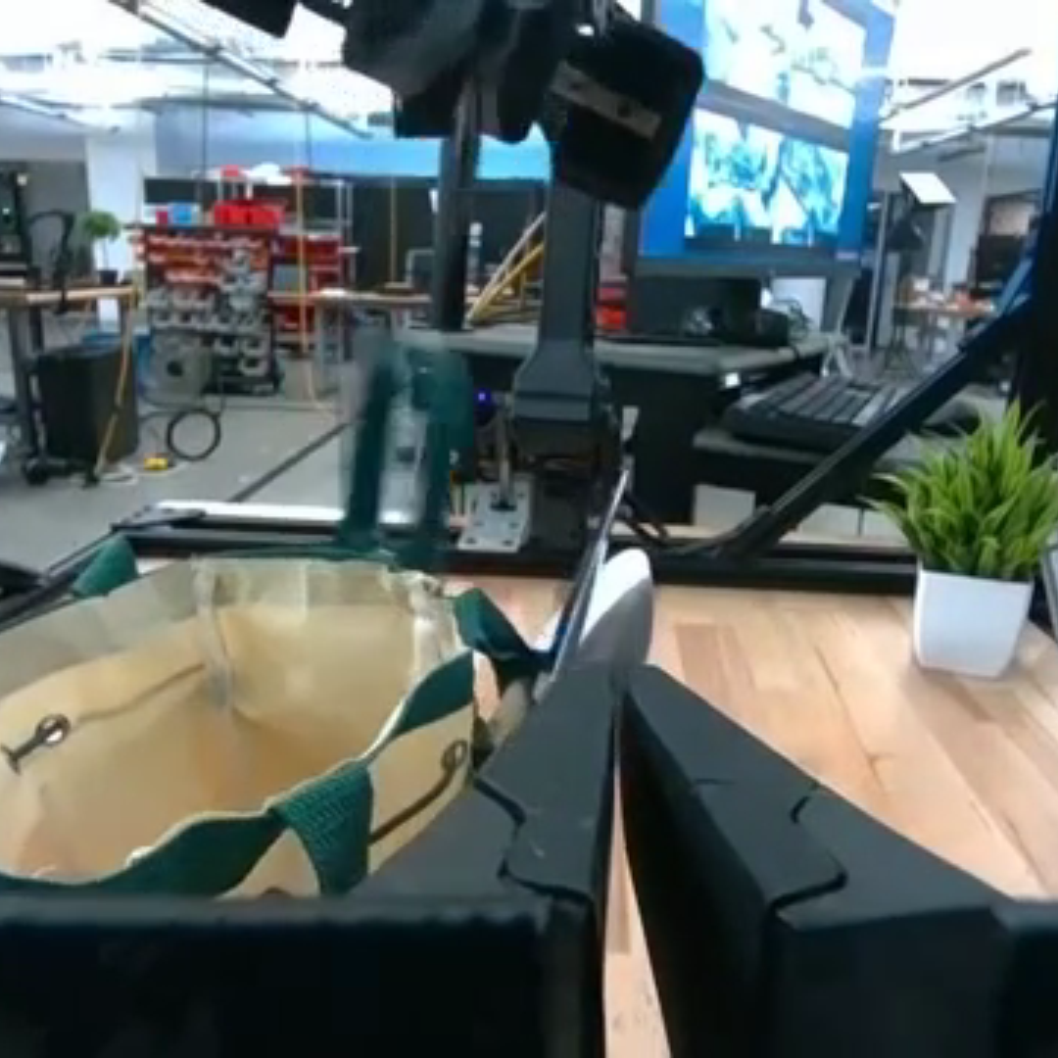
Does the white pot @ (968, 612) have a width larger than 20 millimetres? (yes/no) yes
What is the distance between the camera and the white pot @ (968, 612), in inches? Roughly 18.9 inches.
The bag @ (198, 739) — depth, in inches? About 10.4 inches from the camera.
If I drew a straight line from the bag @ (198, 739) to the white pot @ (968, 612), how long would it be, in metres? Roughly 0.382 metres in a straight line.
